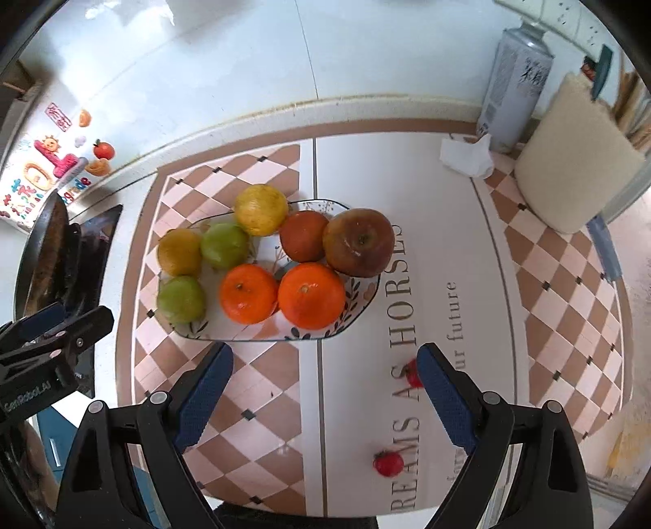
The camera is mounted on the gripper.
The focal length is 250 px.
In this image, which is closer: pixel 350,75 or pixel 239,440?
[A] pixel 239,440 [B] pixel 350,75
A
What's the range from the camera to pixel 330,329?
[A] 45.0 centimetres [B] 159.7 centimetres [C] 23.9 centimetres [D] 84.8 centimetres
C
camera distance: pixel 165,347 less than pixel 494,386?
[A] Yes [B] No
B
